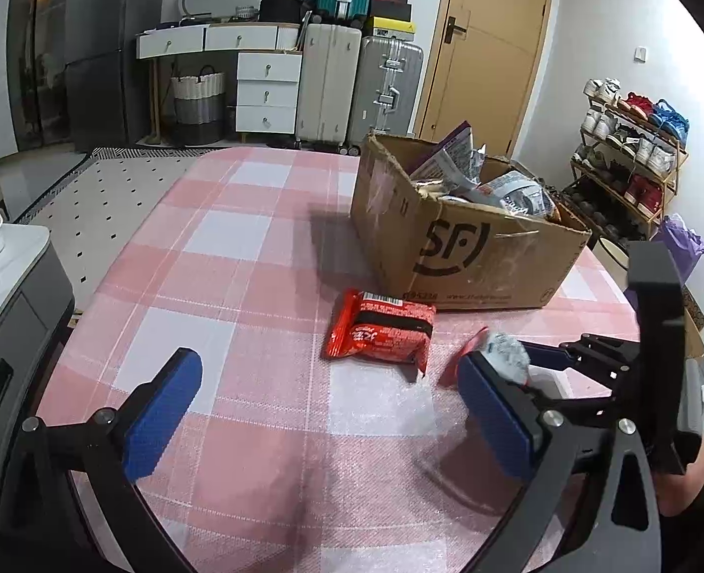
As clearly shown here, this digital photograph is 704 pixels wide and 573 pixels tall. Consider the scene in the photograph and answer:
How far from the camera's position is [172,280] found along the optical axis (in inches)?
10.89

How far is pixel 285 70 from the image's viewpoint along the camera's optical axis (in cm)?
168.2

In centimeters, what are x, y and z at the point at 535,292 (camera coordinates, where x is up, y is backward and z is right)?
(-1.1, -32.1, 22.0)

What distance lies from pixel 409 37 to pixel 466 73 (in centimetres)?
102.0

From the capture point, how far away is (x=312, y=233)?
37.1 centimetres

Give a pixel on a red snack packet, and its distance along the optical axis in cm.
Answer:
[382,331], 24.8 cm

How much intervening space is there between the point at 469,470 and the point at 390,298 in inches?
6.56

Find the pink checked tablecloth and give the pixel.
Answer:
[238,269]

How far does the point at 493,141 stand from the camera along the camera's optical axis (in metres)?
3.073

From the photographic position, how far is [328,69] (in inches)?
69.15

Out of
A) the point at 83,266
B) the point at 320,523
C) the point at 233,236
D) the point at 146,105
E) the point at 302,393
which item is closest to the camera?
the point at 320,523

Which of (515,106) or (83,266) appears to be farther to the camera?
(515,106)

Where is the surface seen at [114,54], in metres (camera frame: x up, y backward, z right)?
(1.478, -1.070, -1.519)

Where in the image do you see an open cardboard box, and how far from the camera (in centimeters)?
[467, 254], 26.1 centimeters

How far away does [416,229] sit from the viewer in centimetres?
24.1

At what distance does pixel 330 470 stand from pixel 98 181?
7.212ft

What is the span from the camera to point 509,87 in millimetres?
2585

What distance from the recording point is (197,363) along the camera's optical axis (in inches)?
3.95

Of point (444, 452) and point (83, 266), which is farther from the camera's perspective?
point (83, 266)

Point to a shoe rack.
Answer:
(631, 159)

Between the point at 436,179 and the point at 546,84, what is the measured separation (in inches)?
152.25
